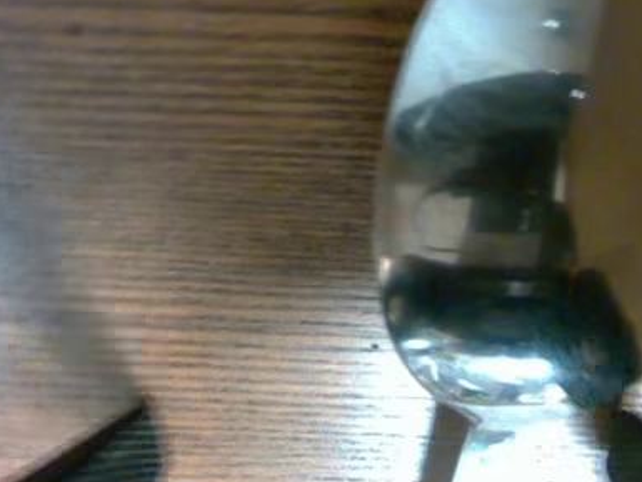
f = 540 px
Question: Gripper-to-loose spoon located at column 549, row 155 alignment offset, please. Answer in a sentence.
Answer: To point right at the loose spoon located at column 549, row 155, I need to shift 0.021 m right and 0.052 m up.

